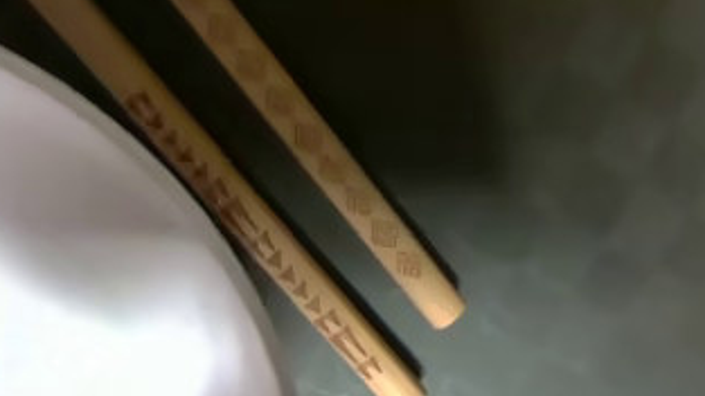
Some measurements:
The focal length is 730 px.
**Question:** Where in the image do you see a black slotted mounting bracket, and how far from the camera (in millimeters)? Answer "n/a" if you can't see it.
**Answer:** n/a

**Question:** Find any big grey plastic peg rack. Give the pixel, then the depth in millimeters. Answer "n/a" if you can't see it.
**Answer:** n/a

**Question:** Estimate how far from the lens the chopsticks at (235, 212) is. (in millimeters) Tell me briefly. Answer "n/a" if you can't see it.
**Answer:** Around 126 millimetres.

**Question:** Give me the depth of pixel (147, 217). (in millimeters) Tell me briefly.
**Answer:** Looks like 115 millimetres.

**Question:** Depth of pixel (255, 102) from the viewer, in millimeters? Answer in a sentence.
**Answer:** It's about 123 millimetres away.

